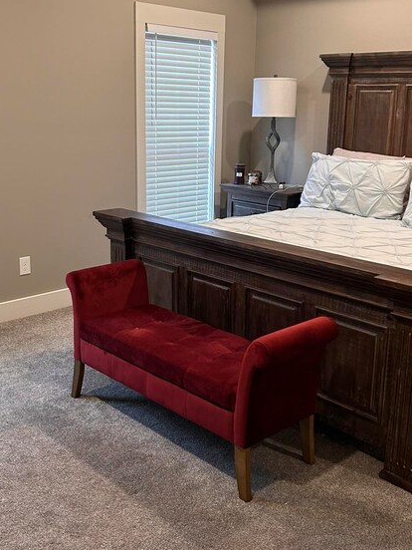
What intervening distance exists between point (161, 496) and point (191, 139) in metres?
3.32

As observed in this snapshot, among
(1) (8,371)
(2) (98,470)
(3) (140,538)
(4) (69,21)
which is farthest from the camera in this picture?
(4) (69,21)

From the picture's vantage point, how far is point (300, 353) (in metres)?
2.34

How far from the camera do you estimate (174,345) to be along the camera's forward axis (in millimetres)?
2729

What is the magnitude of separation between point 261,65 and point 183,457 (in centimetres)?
382

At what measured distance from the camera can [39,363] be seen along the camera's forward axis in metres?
3.62

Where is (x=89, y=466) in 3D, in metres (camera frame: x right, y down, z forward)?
(-0.48, 0.79, 2.63)

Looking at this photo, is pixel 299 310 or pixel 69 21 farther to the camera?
pixel 69 21

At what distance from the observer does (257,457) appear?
2706 mm

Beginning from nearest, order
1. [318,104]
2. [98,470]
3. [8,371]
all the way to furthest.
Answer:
[98,470] < [8,371] < [318,104]

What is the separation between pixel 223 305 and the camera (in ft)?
10.2

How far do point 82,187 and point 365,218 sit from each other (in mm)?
1982

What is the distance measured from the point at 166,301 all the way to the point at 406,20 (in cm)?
278

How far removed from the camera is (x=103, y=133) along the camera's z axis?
14.8 ft

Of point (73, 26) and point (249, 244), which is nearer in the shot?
point (249, 244)

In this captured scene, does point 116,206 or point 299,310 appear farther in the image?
point 116,206

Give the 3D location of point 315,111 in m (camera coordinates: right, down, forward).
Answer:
(0.90, -1.34, 5.10)

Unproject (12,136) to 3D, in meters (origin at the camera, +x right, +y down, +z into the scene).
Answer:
(-1.26, -0.91, 4.02)

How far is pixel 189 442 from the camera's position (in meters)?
2.83

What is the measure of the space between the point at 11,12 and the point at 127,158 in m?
1.32

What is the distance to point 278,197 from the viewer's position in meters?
4.84

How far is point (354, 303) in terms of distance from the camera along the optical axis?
8.32 ft

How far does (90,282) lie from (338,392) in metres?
1.25
